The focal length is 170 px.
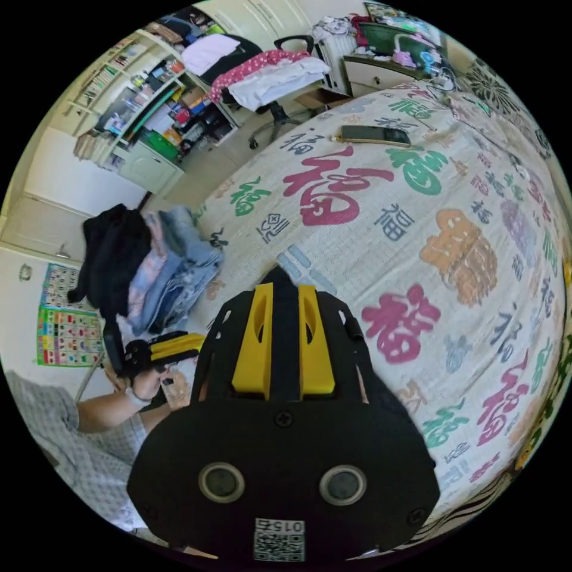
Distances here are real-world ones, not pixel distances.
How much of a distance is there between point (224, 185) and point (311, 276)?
362 mm

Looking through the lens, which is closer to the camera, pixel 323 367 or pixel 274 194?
pixel 323 367

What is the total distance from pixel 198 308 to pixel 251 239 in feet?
0.64

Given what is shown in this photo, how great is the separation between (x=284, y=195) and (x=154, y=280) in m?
0.30

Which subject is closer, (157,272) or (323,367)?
(323,367)

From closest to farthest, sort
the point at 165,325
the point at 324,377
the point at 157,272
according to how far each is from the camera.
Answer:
the point at 324,377
the point at 157,272
the point at 165,325

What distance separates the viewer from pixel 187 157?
1380 mm

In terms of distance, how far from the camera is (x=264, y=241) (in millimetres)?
306

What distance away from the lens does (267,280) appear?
0.29 meters

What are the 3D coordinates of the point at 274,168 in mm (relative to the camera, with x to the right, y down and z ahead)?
(-29, -286, 330)

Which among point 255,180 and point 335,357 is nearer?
point 335,357

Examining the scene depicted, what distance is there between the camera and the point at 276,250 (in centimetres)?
29.4

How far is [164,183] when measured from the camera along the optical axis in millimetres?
1232

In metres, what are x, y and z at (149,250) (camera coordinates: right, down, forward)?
(-0.228, -0.066, 0.216)

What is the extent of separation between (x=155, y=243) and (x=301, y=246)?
25.4 centimetres

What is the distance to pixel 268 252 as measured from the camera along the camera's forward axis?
0.981ft

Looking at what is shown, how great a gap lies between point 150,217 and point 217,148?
1.57 metres

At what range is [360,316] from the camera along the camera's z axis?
0.756 ft

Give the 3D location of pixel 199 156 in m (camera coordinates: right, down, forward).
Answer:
(-0.922, -1.402, 1.271)

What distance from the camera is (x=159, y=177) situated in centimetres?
114.2

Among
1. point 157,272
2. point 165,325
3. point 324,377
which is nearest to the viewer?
point 324,377

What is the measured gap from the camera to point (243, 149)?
3.357 feet

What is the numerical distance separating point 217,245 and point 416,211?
1.320 feet
